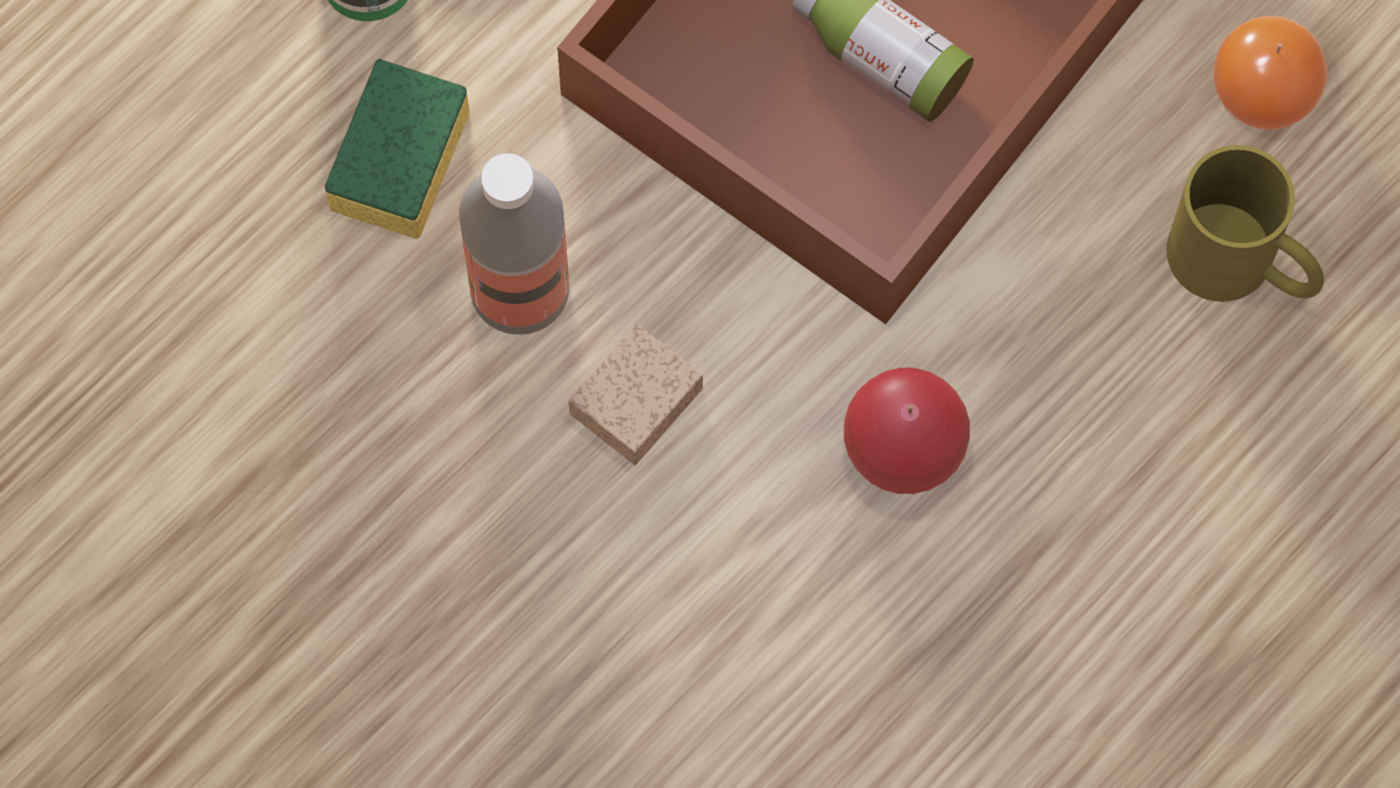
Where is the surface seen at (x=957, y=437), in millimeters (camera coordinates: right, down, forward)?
(157, 26, 2371)

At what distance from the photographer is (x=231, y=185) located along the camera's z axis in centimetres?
248.6

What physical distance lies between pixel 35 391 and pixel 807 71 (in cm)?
53.3

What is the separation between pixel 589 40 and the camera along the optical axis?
8.050 feet

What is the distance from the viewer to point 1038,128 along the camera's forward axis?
2.492 m

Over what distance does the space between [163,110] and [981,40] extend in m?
0.529

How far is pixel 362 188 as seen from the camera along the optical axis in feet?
8.020

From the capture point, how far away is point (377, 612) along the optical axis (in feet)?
7.857

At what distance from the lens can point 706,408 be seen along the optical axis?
2.439 meters

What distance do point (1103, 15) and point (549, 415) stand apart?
429 millimetres

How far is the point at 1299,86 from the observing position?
2448 millimetres

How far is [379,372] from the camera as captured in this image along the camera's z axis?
244.6cm

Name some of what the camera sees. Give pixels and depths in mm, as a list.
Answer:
- box (635, 394): 2412 mm
- sponge (397, 148): 2454 mm

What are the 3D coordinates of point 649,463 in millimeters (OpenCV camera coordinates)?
(-31, 43, 2427)

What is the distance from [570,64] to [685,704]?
1.343ft
